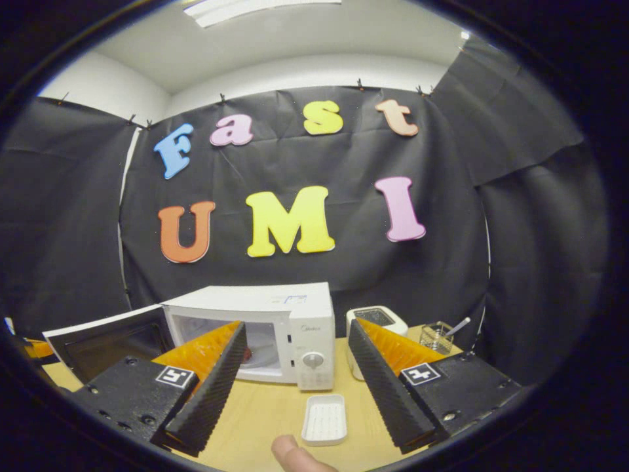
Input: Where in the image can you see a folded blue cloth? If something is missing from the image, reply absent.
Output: absent
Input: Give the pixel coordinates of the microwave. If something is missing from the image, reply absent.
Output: (299, 314)
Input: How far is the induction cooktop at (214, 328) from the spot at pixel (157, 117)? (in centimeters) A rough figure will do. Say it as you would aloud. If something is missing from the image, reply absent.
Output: absent
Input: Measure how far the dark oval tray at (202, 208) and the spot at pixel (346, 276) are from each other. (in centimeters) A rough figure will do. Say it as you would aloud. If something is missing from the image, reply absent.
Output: absent
